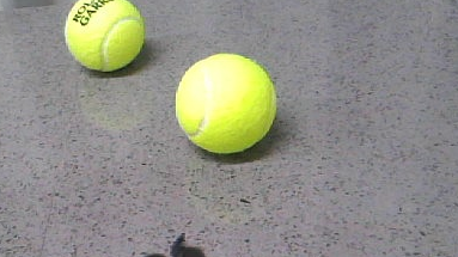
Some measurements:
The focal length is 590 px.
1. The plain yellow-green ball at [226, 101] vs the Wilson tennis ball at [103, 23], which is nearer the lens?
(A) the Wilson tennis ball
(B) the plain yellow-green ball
(B) the plain yellow-green ball
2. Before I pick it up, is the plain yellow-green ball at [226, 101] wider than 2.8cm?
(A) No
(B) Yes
(B) Yes
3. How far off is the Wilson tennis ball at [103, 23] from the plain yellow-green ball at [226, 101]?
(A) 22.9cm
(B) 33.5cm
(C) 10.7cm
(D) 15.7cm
(D) 15.7cm
